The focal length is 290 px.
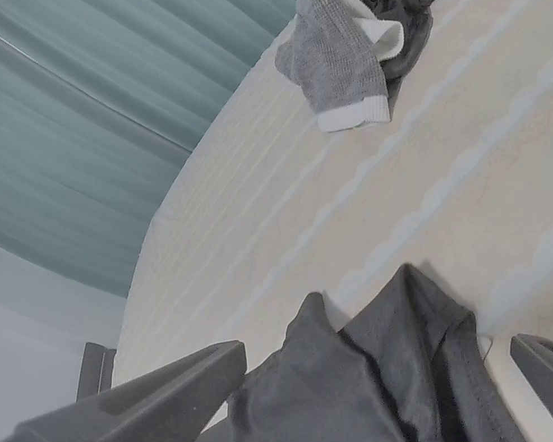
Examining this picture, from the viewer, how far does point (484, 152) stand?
140 mm

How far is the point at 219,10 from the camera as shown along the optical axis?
123.0cm

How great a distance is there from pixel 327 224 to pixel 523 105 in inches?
6.95

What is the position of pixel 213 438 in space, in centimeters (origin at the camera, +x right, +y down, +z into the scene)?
(-7.8, 22.1, 27.2)

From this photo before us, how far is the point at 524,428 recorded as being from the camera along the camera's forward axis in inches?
3.05

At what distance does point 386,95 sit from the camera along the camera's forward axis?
231mm

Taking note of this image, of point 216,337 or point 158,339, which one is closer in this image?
point 216,337

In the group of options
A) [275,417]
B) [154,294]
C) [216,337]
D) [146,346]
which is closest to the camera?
[275,417]

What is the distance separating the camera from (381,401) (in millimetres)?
139

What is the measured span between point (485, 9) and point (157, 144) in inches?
69.37

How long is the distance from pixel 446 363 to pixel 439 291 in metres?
0.038

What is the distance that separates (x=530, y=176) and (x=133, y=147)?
189.8 cm

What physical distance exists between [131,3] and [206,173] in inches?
43.39

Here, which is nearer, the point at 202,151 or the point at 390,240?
the point at 390,240

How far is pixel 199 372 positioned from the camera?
0.079 m

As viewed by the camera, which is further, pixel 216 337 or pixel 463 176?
pixel 216 337

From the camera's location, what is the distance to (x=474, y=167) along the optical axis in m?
0.143

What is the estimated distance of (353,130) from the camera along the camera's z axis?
0.273 m

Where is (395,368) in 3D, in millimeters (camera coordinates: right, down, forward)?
(60, 82, 140)

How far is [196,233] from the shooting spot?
627 millimetres

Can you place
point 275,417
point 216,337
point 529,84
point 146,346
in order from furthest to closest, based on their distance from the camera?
point 146,346 > point 216,337 > point 275,417 > point 529,84

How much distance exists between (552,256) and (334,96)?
0.787ft

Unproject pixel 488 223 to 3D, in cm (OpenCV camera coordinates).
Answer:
(10.9, 0.3, 12.5)
